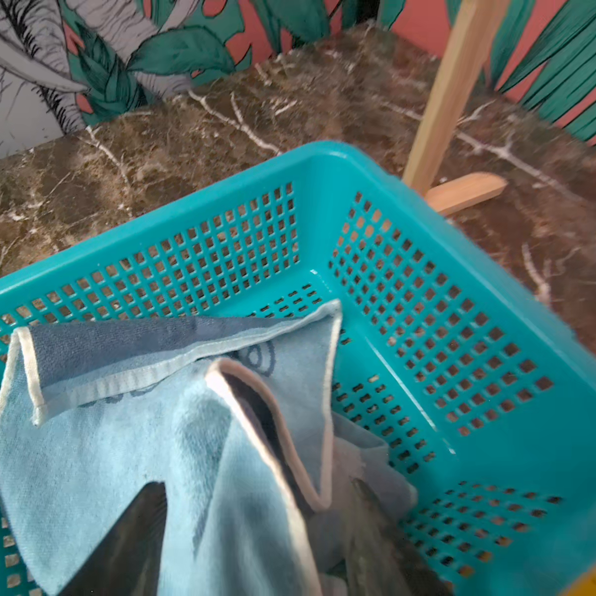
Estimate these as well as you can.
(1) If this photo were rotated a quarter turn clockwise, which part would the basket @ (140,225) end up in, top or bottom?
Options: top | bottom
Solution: top
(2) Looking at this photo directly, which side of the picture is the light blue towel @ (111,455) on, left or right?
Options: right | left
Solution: left
